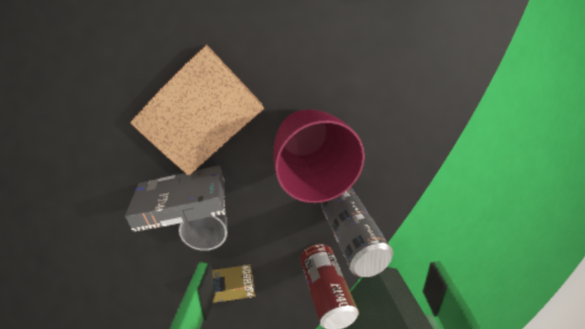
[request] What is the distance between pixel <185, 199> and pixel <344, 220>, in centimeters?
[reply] 18.8
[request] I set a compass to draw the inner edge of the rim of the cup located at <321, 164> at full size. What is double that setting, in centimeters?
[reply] 9.0
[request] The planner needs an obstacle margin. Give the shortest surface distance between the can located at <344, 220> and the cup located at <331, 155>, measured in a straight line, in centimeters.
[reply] 4.7
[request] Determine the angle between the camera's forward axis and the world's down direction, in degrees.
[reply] 30
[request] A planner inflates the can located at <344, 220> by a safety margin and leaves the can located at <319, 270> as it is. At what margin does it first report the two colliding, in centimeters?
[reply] 5.5
